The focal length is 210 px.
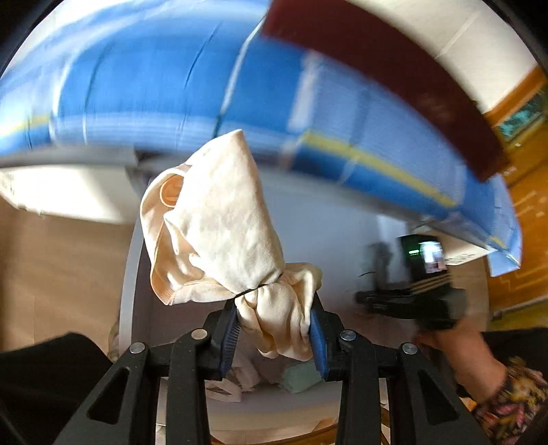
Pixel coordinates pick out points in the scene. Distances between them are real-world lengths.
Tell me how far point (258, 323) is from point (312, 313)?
0.083ft

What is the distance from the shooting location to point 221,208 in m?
0.080

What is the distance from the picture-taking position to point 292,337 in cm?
9.1

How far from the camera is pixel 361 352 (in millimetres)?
62

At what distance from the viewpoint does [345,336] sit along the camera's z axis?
7.3 cm

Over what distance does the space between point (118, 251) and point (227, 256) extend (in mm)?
263

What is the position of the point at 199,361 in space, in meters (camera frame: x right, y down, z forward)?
(-0.026, 0.045, 0.063)

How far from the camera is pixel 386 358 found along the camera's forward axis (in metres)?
0.061

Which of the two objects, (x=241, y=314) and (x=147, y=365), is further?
(x=241, y=314)

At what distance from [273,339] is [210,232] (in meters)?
0.059

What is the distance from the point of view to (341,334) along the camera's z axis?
75mm

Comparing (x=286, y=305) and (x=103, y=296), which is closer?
(x=286, y=305)

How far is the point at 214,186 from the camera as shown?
79 mm

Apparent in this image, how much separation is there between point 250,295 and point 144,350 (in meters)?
0.051

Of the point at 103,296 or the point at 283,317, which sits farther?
the point at 103,296

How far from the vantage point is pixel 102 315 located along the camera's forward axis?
0.210 meters

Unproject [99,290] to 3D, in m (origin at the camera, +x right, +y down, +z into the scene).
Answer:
(-0.244, 0.080, 0.219)
